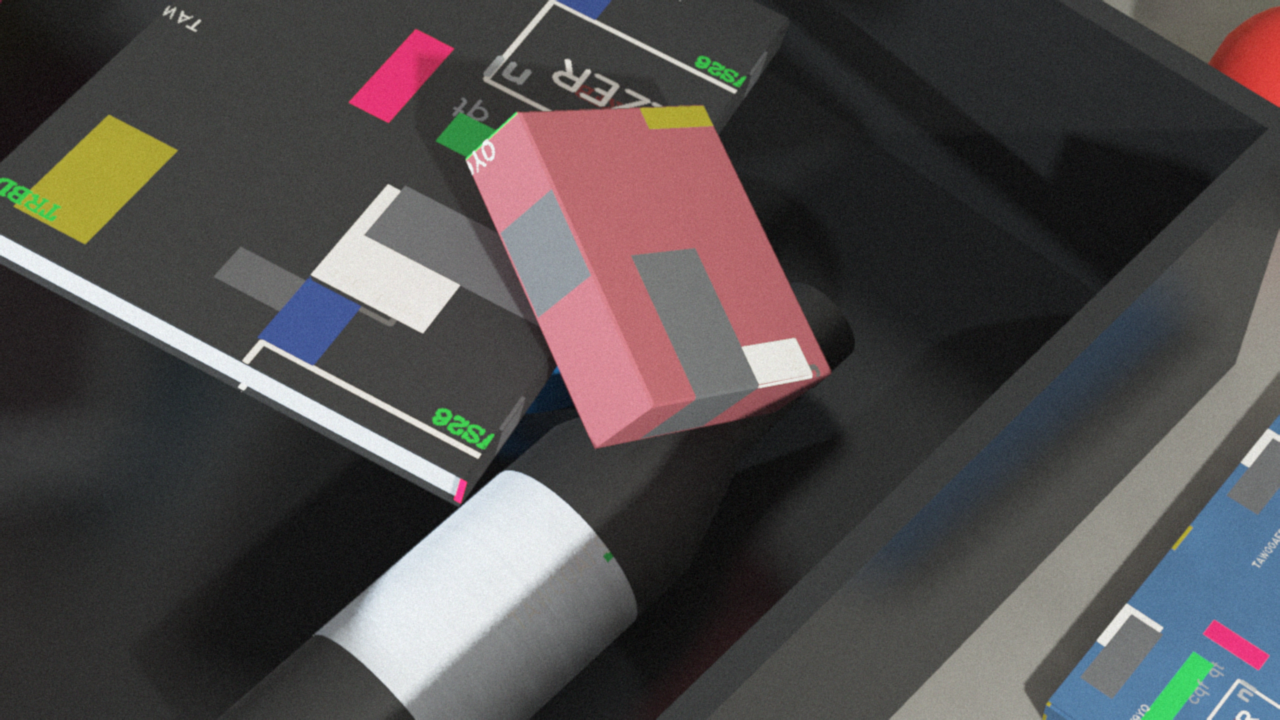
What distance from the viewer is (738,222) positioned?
65.1 centimetres

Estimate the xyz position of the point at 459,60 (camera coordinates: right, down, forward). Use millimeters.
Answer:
(-57, -94, 691)

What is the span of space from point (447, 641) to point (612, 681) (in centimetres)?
7.4

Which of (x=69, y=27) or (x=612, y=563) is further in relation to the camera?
(x=69, y=27)

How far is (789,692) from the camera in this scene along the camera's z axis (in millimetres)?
571

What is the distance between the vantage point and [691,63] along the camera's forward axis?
716mm

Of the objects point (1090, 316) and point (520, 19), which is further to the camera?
point (520, 19)

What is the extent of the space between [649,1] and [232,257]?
0.188 meters

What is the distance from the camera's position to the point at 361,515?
0.707 meters

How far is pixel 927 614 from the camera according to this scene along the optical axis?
24.68 inches

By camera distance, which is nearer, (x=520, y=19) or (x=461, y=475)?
(x=461, y=475)

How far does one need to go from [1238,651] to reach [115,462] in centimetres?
36.2

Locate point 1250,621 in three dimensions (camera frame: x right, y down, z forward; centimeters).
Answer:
(18.5, 7.9, 66.4)

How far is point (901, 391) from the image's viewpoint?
28.63 inches

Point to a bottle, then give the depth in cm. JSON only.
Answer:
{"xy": [527, 574], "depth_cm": 62.6}

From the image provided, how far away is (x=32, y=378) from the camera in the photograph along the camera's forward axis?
2.438 ft

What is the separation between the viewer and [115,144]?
0.633 m

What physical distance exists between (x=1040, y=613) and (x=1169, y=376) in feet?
0.274
